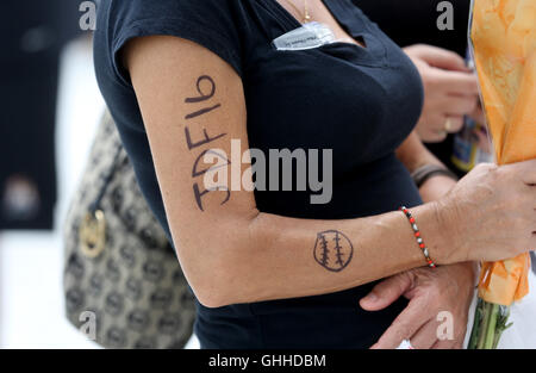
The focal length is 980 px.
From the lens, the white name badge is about 91 cm away.
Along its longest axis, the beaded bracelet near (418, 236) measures 6 cm.
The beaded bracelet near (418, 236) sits 92 cm from the camera.
